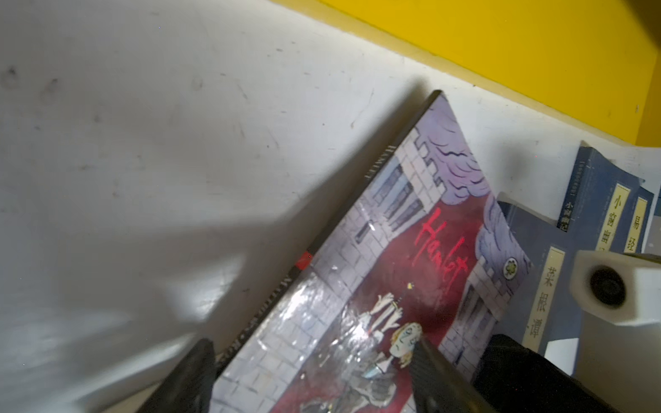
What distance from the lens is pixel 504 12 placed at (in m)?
0.15

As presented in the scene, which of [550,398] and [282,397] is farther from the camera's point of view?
[550,398]

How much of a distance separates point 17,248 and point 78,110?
0.04m

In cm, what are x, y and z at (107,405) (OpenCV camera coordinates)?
(-7.4, 6.1, 9.3)

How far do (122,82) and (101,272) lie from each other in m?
0.05

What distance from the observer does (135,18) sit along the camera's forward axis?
74 mm

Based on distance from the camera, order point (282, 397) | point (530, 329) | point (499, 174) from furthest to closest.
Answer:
1. point (530, 329)
2. point (499, 174)
3. point (282, 397)

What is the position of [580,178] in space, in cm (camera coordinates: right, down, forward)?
(23.6, -2.6, 28.5)

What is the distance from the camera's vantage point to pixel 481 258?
172 mm

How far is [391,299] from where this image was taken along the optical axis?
141 millimetres

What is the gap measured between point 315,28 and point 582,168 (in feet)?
1.00

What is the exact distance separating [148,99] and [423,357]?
110 millimetres

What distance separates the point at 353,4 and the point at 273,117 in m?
0.05

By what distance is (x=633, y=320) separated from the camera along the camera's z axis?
15.7 cm

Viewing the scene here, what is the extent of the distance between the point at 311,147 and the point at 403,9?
63 mm

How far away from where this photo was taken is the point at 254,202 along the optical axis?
107 mm

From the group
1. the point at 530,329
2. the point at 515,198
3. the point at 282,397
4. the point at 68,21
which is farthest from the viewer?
the point at 530,329

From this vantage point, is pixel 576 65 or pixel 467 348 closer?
pixel 467 348

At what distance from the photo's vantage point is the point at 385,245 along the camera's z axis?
0.13 meters

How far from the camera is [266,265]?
117 millimetres

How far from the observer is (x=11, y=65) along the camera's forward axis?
0.06 meters

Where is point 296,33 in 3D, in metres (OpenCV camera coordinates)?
(-0.013, -0.059, 0.101)

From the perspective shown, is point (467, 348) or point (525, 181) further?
point (525, 181)
